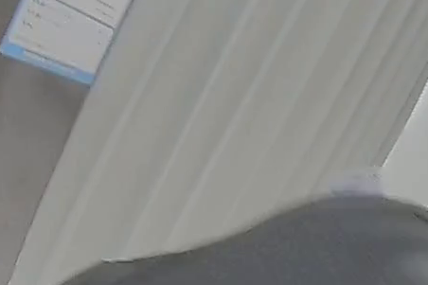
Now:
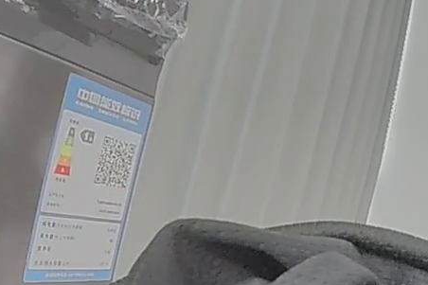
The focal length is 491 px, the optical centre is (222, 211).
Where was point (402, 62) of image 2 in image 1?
out of view
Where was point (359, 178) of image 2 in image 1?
[391, 111]
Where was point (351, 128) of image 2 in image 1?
[390, 68]
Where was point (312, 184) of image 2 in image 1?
[336, 110]
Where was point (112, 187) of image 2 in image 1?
out of view
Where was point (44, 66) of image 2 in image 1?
out of view
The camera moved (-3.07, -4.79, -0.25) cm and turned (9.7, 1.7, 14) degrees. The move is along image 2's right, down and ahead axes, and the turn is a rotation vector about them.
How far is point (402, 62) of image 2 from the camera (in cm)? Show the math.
In image 1: out of view, so can't triangulate
Estimated depth ≈ 241.2 cm
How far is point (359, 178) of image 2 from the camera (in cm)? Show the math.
In image 1: (391, 111)
Lens distortion: too large to triangulate
Estimated depth ≈ 215.7 cm
